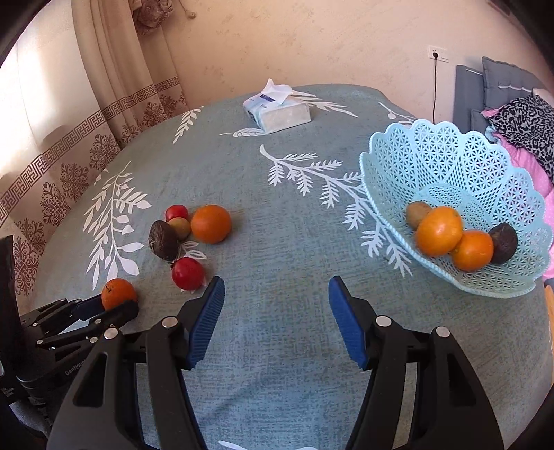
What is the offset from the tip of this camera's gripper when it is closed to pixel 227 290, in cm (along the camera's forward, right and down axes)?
(3.9, -4.0, 1.6)

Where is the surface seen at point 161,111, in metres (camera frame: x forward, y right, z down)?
(0.692, -0.462, -0.472)

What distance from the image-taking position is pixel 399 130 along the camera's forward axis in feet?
0.632

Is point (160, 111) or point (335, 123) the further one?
point (160, 111)

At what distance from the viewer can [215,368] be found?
0.122 metres

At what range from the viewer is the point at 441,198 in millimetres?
177

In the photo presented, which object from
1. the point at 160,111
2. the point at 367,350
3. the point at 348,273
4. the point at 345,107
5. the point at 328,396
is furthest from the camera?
the point at 160,111

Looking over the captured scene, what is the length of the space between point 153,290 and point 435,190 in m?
0.315

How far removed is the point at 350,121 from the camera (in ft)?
1.095

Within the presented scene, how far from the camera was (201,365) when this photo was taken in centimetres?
12.5

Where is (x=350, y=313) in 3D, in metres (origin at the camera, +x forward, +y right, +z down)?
(0.081, 0.032, 0.037)

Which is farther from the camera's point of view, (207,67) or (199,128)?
(207,67)

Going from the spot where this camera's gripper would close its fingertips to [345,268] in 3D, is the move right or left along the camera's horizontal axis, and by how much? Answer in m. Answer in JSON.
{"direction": "right", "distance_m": 0.055}

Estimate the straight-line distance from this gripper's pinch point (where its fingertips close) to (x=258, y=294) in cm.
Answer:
3.8

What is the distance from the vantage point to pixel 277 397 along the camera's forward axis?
0.103 meters

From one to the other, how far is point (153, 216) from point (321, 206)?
0.220 meters

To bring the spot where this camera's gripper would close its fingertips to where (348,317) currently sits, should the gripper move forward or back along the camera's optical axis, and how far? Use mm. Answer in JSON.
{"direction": "back", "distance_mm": 47}

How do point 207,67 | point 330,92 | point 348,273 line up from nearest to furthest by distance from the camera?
1. point 348,273
2. point 330,92
3. point 207,67

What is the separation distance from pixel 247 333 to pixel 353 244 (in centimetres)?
11.2

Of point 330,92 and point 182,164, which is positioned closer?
point 182,164

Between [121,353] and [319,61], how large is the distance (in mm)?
1230

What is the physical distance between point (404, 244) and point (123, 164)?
0.586m

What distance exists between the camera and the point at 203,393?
108mm

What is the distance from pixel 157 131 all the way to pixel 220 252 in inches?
20.08

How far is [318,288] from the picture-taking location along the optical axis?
0.154 metres

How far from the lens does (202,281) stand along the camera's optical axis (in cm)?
17.3

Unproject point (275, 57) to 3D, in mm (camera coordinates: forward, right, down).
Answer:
(830, 6, -862)
